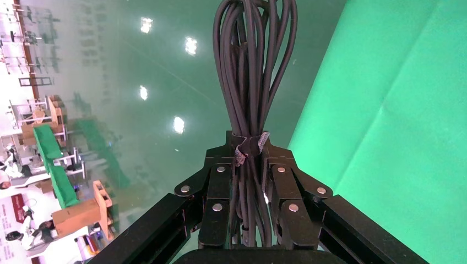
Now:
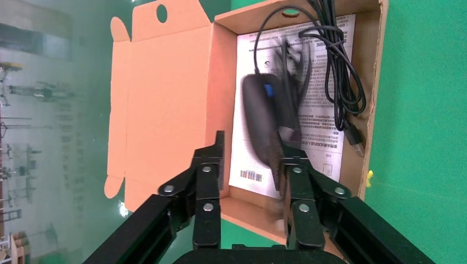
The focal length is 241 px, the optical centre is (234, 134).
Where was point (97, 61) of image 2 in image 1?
out of view
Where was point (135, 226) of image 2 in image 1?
on the gripper
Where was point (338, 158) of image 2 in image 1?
out of view
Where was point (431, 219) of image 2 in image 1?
out of view
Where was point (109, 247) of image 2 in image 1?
on the gripper
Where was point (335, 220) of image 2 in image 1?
on the gripper
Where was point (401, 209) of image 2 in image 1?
out of view
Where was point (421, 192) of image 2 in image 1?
out of view
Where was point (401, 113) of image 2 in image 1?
out of view
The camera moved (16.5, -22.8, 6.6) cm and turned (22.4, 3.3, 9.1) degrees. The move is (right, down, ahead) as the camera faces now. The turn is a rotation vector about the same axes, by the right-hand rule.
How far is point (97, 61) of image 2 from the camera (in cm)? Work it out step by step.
Same point in image 1: out of view, so can't triangulate
Depth ≈ 55.6 cm
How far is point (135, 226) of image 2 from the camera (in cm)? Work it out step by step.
Same point in image 1: it moves with the camera, so can't triangulate
Depth ≈ 8.6 cm
